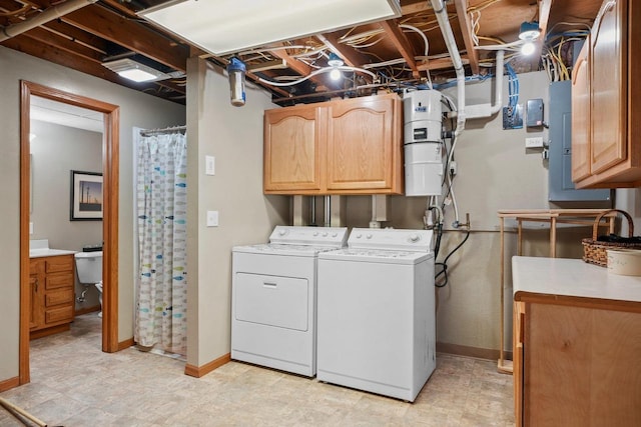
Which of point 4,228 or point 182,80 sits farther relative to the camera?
point 182,80

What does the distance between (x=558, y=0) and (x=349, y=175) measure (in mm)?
1702

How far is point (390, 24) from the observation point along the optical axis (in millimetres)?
2197

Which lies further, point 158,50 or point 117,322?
point 117,322

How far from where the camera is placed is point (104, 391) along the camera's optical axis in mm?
2447

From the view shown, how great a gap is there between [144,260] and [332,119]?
6.45ft

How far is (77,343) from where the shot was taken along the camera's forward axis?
133 inches

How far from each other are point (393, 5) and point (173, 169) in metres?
2.17

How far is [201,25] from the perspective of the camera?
194 cm

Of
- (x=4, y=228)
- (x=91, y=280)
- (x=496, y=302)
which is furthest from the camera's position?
(x=91, y=280)

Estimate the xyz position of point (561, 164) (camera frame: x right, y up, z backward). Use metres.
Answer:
(1.70, 0.35, -2.65)

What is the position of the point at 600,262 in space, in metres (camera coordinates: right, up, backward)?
(1.37, -0.24, -1.84)

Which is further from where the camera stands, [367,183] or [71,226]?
[71,226]

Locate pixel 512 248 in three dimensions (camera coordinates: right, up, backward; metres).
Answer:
(1.49, -0.27, -2.92)

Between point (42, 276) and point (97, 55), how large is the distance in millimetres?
2231

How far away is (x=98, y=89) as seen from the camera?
3.08 metres

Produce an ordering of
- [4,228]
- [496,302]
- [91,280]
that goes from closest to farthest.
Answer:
1. [4,228]
2. [496,302]
3. [91,280]

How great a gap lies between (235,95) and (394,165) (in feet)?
4.10

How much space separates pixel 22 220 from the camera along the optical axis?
101 inches

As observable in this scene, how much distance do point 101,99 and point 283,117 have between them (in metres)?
1.50

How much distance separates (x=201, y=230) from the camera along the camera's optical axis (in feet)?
8.79

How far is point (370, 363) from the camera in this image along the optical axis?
7.93ft

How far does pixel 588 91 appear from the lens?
1.68 m
